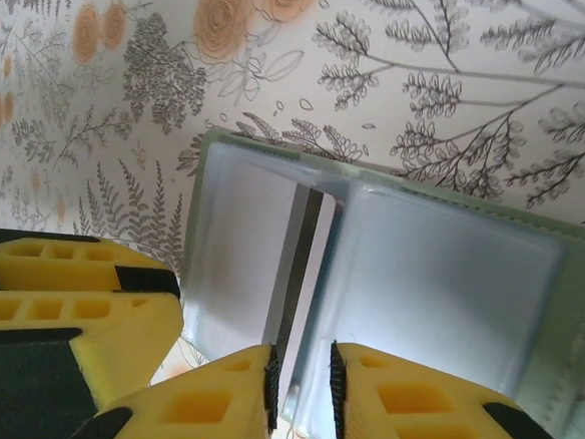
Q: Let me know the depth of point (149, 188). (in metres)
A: Point (149, 188) sits about 0.222 metres away.
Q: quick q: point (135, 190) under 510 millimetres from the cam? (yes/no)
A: Yes.
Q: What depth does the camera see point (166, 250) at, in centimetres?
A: I'd estimate 21.2 centimetres.
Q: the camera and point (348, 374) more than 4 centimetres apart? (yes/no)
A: Yes.
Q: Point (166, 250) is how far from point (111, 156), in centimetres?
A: They're about 8.2 centimetres apart.
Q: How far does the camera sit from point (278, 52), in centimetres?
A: I'd estimate 15.6 centimetres.
